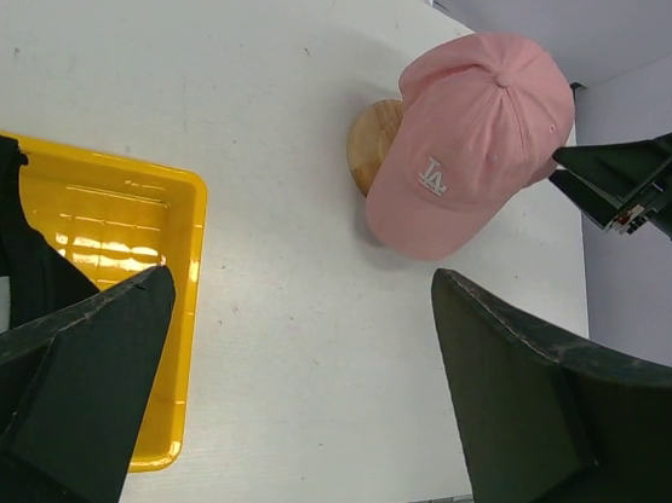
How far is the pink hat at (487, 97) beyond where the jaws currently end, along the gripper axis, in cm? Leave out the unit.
28.0
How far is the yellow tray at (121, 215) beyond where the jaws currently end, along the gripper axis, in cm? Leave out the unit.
20.5
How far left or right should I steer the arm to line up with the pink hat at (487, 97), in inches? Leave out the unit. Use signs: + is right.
6.2
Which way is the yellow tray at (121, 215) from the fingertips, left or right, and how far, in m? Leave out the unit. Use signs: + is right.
-0.180
